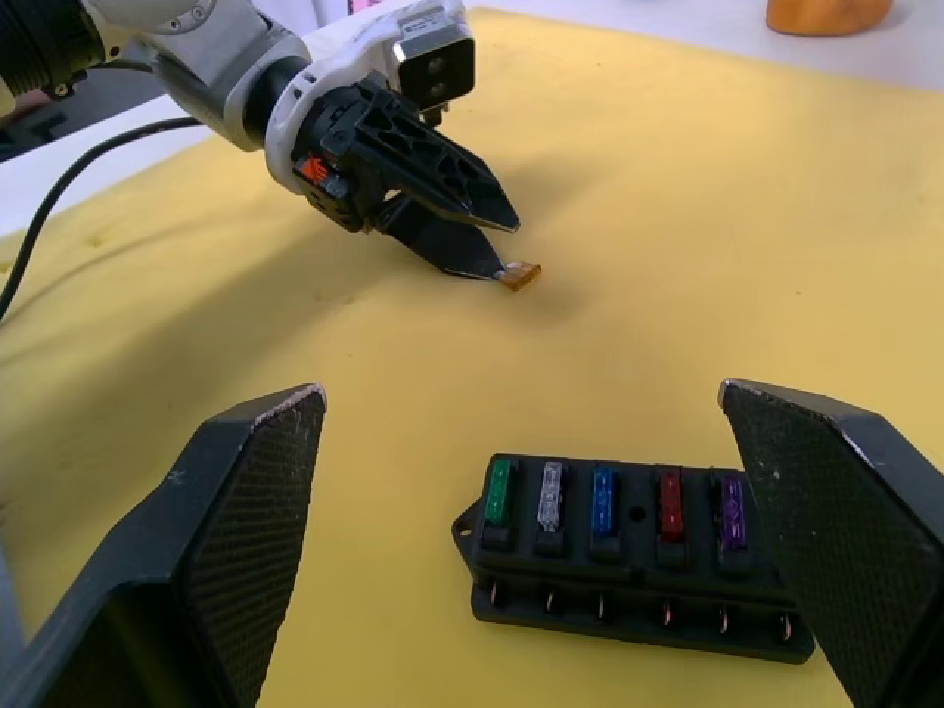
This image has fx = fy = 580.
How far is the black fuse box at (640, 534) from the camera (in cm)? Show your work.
Actual size ≈ 4.8 cm
Endpoints: (626, 639), (650, 465)
Apparent size = sqrt((650 - 626)^2 + (639 - 465)^2) = 176 px
Distance = focal length * actual size / apparent size = 580 * 4.8 / 176 = 15.8 cm
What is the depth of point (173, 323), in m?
0.29
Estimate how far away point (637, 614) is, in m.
0.16
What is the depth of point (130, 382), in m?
0.27
